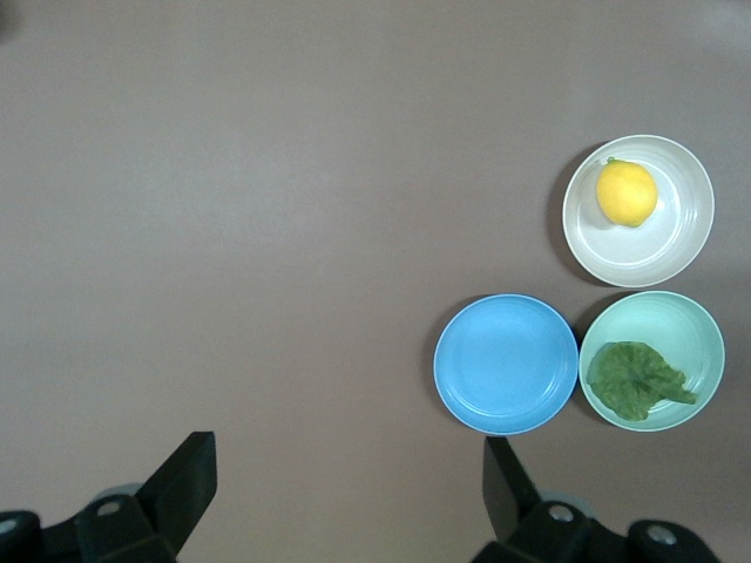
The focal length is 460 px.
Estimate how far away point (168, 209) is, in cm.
62.4
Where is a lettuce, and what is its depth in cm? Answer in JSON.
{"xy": [629, 375], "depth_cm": 61.3}
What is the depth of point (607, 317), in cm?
61.7
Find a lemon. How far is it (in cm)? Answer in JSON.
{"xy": [627, 188], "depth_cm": 54.0}
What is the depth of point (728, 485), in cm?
65.6
